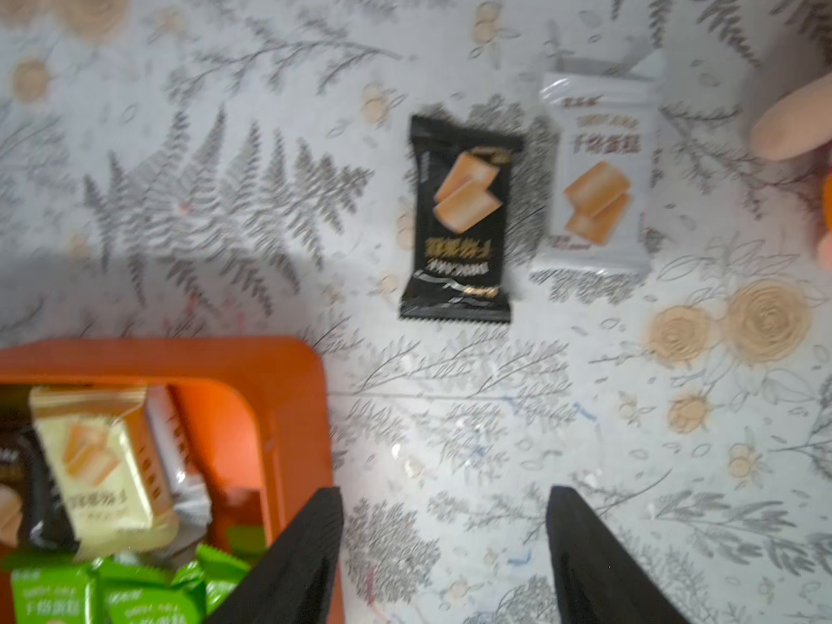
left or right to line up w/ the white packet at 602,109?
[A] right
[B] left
[A] right
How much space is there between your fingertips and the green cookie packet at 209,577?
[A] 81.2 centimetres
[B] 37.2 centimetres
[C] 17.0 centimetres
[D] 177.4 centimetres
[C] 17.0 centimetres
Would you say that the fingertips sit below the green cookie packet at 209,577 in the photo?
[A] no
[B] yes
[A] no
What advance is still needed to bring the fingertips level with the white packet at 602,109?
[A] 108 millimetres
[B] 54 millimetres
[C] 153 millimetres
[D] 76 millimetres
[A] 108 millimetres
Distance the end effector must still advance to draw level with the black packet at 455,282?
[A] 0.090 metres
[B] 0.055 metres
[A] 0.090 metres
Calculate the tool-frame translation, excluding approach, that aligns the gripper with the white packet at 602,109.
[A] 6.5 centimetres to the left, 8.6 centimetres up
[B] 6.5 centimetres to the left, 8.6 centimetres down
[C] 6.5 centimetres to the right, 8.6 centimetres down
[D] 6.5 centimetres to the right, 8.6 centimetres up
[D] 6.5 centimetres to the right, 8.6 centimetres up
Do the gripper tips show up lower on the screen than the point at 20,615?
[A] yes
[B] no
[B] no
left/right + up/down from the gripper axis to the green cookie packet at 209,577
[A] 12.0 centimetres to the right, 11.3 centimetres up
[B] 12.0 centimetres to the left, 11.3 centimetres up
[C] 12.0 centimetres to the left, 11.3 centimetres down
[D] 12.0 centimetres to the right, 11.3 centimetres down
[C] 12.0 centimetres to the left, 11.3 centimetres down
